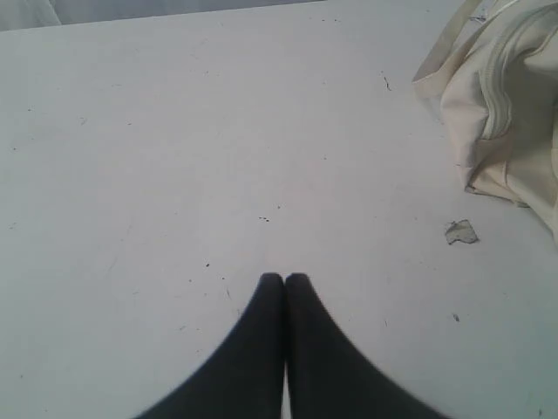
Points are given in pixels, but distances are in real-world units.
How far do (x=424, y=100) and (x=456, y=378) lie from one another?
0.283m

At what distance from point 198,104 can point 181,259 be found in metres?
0.216

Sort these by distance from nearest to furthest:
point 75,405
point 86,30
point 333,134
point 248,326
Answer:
point 248,326
point 75,405
point 333,134
point 86,30

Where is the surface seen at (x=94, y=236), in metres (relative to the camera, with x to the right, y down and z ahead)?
(-0.142, 0.036, 0.335)

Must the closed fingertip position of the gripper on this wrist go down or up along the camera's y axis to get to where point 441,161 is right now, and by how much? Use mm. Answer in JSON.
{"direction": "up", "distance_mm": 56}

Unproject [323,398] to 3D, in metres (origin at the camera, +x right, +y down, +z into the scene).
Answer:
(0.007, 0.030, 0.063)

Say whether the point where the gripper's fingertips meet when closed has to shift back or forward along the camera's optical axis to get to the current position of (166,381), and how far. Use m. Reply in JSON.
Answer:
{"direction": "forward", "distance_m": 0.124}

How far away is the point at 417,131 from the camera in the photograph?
0.394 metres

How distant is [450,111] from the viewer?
327 mm

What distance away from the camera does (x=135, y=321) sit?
27.5 cm

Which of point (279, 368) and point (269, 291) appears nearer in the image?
point (279, 368)

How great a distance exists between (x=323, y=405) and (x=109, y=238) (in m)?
0.303

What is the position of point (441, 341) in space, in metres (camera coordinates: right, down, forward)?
(0.090, 0.084, 0.239)

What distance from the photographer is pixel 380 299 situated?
26.3cm

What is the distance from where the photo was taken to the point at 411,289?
10.48 inches

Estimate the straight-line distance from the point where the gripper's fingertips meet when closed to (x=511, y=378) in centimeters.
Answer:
16.7

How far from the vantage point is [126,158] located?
407mm

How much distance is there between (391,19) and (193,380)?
59.5 centimetres

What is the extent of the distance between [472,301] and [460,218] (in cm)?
7.1

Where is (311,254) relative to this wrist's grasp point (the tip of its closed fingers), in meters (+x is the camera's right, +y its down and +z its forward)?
(0.022, 0.012, 0.176)

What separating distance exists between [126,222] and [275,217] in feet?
0.394

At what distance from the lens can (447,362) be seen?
23.0 cm

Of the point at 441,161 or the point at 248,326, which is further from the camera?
the point at 441,161

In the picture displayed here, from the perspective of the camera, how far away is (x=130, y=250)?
1.052ft

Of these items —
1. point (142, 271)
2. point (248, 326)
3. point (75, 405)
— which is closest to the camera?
point (248, 326)

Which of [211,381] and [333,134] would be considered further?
[333,134]

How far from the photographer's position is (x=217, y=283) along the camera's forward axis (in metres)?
0.288
